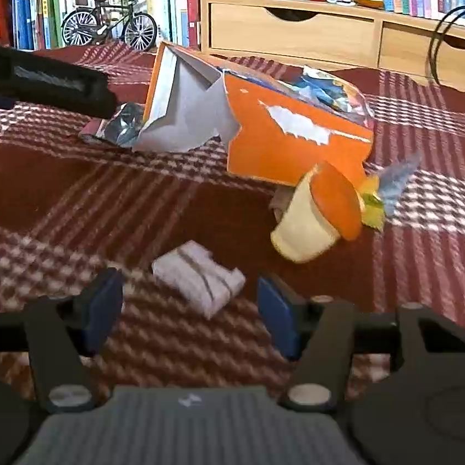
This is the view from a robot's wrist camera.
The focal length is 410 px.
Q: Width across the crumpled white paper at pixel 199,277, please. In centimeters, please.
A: About 2.4cm.
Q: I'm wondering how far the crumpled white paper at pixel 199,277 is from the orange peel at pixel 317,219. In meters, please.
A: About 0.074m.
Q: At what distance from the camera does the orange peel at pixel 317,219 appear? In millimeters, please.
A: It's roughly 217mm from the lens.
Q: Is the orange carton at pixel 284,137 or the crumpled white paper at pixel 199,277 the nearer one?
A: Closer: the crumpled white paper
